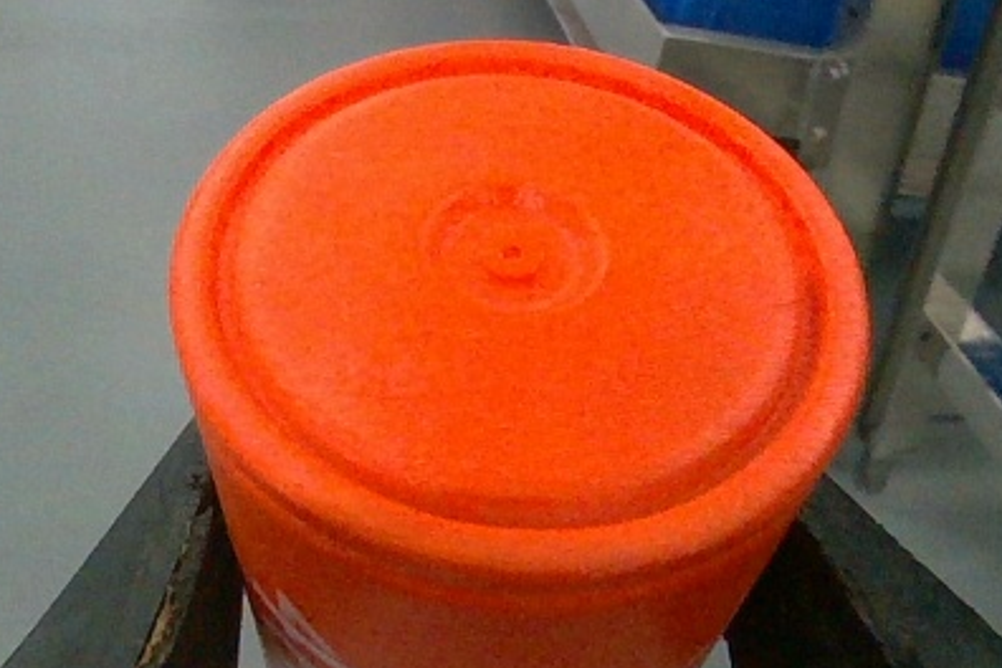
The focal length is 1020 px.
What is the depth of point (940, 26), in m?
0.725
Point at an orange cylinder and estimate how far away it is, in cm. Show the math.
Pixel: (522, 315)
Edges: (225, 507), (865, 326)
Size in pixels = √((865 - 225)² + (507 - 326)²) = 665 px
Actual size ≈ 4.3 cm
Distance from the camera = focal length · actual size / size in pixels = 1020 · 4.3 / 665 = 6.6 cm
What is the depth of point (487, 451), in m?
0.060
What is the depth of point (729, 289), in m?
0.066
